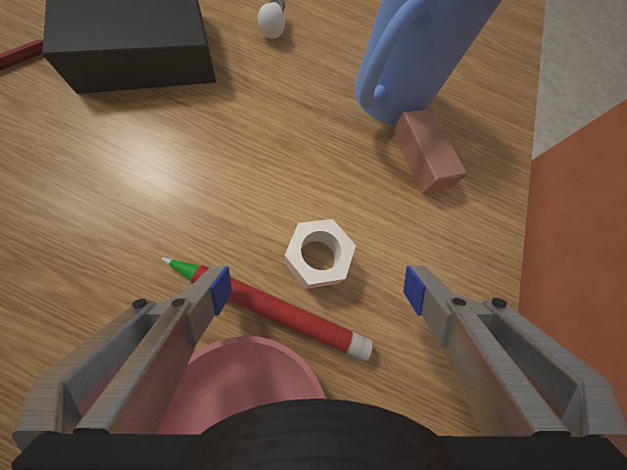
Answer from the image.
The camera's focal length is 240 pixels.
> Determine the lateral and vertical displacement of the end effector required to align it with the marker near (286, 313) in the tool frame.
18 mm left, 23 mm down
> What is the projected distance from the fingertips to the pencil near (21, 54) along the approach direction?
102 mm
> What up/down adjustment of the end effector, in its own frame, centers it on the mug near (415, 52)?
126 mm up
> Operator check: the bulb near (271, 19) left or right of TCP?
Left
